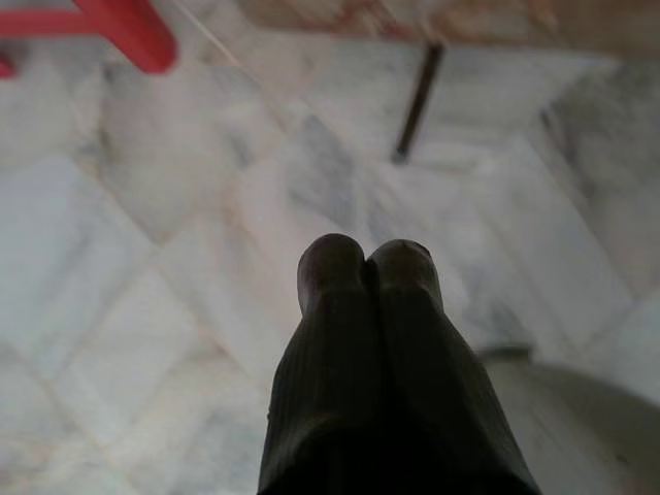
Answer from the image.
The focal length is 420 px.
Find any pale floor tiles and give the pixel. (155, 258)
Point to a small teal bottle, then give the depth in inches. I'd need a view that shows the small teal bottle, and this one doesn't.
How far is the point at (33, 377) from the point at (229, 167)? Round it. 18 inches
